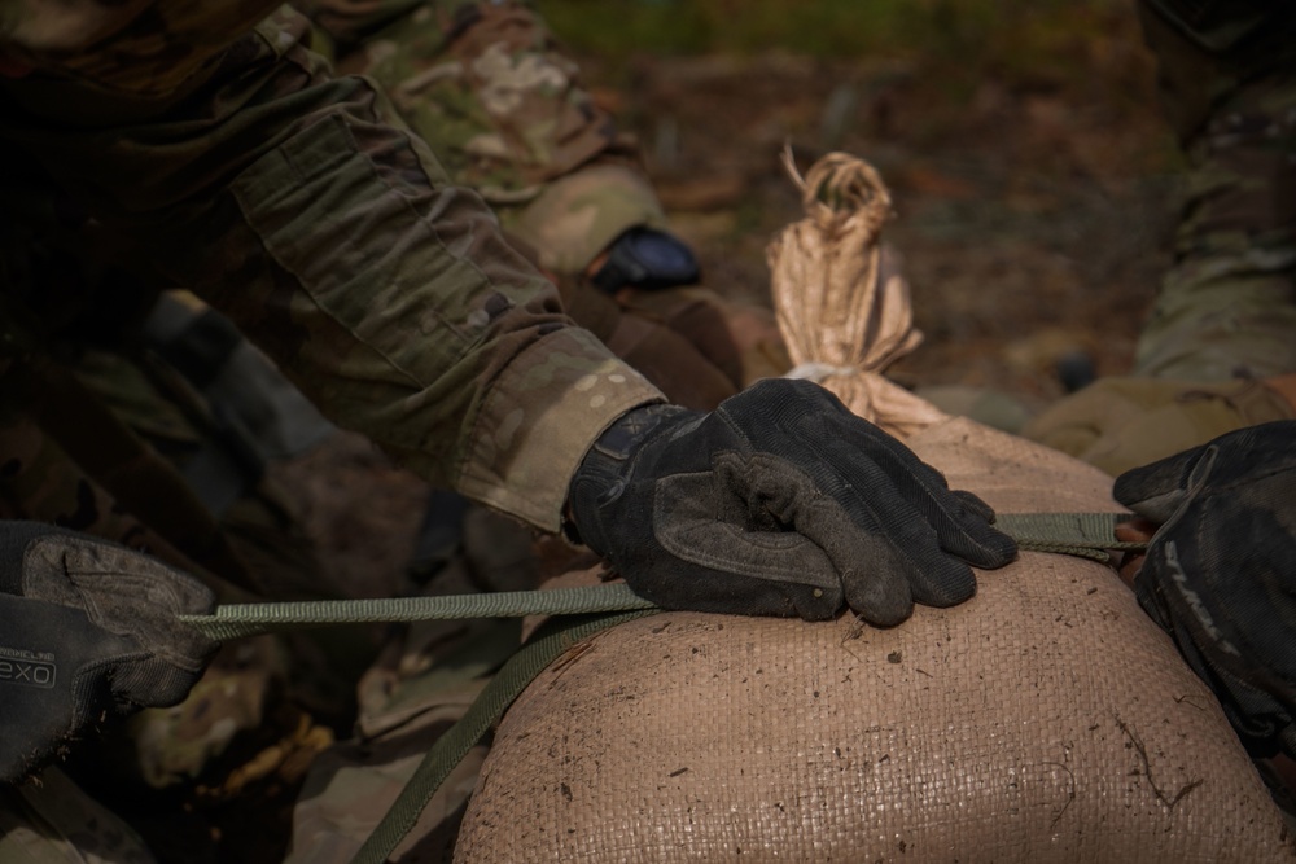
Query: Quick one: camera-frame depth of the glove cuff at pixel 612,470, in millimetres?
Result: Around 795 millimetres.
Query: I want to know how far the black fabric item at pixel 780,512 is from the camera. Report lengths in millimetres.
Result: Around 735 millimetres.
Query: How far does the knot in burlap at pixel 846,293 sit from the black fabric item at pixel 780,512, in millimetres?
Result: Around 240 millimetres.
